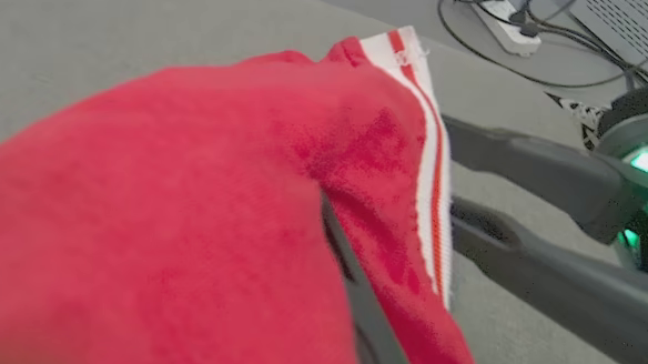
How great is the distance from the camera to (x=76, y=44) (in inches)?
15.28

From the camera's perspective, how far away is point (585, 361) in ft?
1.102

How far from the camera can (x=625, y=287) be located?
15.1 cm

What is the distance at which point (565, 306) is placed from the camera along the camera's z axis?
0.519 feet

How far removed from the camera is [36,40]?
0.381 meters

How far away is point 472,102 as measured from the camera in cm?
45.9
